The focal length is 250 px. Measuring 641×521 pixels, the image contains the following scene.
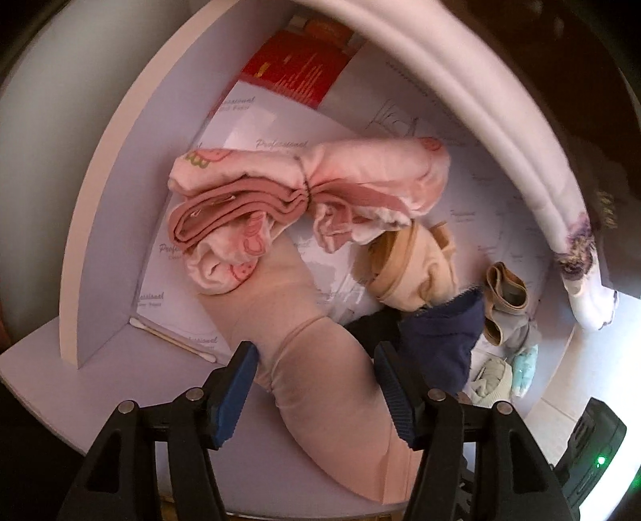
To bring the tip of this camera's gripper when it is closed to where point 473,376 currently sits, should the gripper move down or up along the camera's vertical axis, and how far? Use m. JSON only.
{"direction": "down", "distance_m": 0.104}

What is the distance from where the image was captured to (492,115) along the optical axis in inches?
2.78

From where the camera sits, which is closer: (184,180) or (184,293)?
(184,180)

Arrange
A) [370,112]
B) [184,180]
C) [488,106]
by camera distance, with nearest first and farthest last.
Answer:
[488,106] → [184,180] → [370,112]

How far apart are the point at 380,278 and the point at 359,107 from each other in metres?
0.14

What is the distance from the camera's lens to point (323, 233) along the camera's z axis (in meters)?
0.14

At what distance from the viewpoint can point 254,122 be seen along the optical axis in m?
0.15

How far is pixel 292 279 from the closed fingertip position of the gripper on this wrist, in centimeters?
3.5

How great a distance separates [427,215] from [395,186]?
0.08 meters

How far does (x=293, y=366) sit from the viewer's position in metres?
0.13

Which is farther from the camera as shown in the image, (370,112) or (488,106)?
(370,112)

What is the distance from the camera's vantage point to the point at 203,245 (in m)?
0.13

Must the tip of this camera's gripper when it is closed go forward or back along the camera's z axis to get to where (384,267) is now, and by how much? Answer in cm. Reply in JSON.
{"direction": "forward", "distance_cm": 3.2}

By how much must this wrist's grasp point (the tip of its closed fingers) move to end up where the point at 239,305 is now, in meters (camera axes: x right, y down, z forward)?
(-0.045, -0.014, 0.009)

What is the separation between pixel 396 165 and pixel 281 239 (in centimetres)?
8.5

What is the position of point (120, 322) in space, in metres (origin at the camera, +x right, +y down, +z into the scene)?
(-0.152, 0.040, 0.144)

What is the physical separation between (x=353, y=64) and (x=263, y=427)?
0.950ft

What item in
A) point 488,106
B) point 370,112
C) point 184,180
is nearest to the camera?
point 488,106

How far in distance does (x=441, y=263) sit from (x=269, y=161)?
0.452 ft

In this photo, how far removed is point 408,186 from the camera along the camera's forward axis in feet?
0.46

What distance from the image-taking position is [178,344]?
6.93 inches

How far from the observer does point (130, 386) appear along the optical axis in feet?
0.38

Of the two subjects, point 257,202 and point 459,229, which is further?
point 459,229

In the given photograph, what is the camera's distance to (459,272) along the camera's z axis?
8.52 inches

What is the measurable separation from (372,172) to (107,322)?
0.20m

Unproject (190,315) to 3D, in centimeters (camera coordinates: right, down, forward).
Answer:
(-9.9, 3.5, 17.5)

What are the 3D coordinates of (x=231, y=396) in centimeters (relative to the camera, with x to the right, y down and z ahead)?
(-3.2, 4.7, 8.1)
